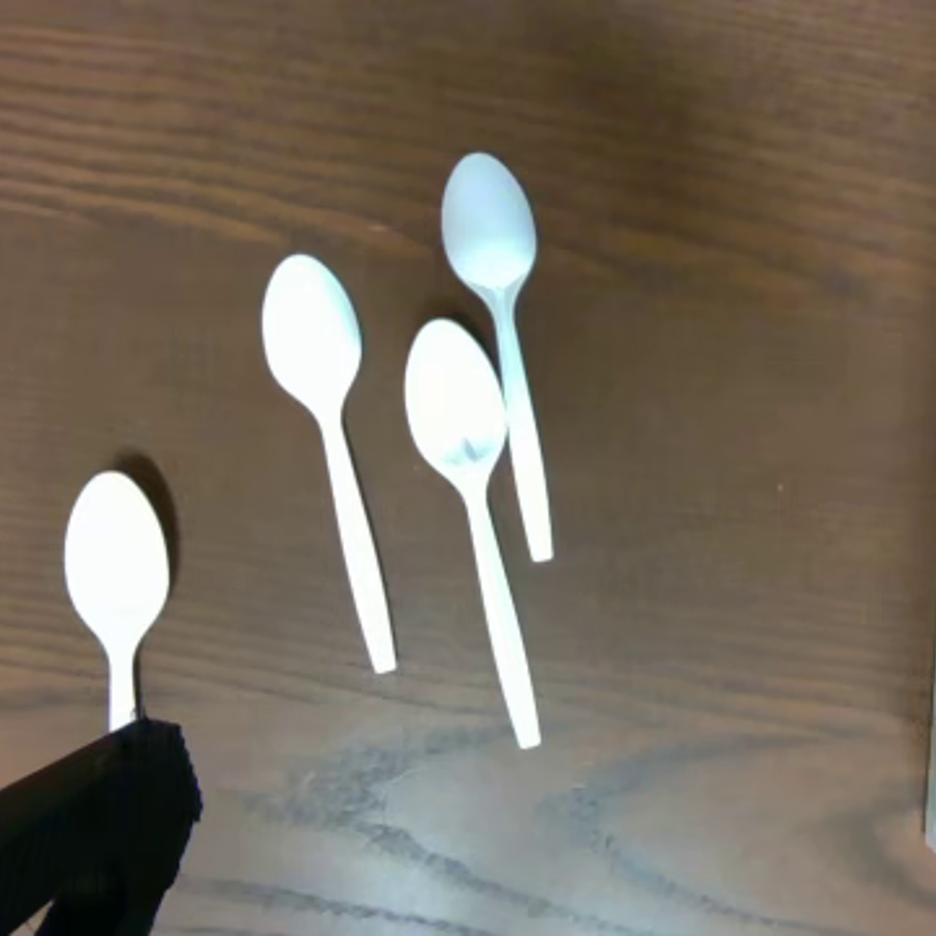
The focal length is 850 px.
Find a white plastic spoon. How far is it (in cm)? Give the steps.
Location: (115, 560)
Opposite edges: (71, 600), (165, 600)
Size in pixels = 165 - 71 = 94 px
Real size ≈ 3.3 cm
Distance from the camera = focal length · real size / size in pixels = 850 · 3.3 / 94 = 29.8 cm
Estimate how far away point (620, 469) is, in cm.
34.1
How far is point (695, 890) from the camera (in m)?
0.328
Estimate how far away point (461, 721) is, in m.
0.328
